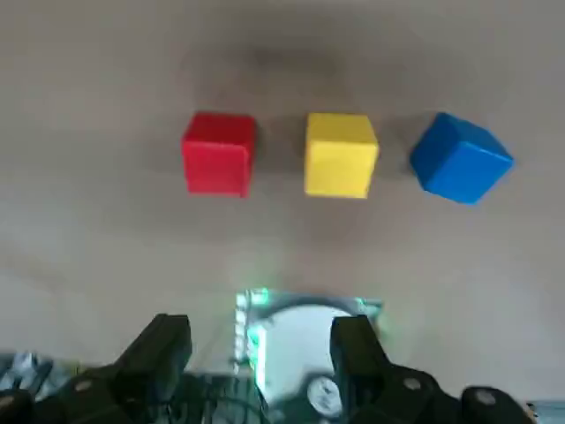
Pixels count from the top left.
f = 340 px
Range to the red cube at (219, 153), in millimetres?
around 249 millimetres
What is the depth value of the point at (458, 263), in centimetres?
around 40.2 centimetres
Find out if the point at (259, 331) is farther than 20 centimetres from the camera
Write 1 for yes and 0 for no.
1
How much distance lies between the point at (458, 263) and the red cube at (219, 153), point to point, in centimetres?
around 31.3 centimetres
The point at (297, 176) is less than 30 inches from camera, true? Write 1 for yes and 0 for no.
1
